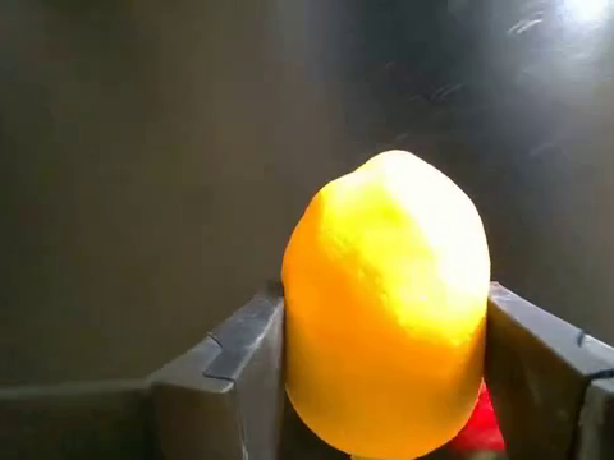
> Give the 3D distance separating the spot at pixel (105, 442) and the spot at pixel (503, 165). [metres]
0.163 m
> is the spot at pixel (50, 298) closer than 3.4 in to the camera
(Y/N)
N
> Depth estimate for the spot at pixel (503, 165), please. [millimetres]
160 mm
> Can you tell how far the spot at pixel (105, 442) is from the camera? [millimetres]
37 mm
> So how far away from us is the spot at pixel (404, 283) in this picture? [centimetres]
8.3 cm
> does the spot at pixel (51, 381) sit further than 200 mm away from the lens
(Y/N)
N
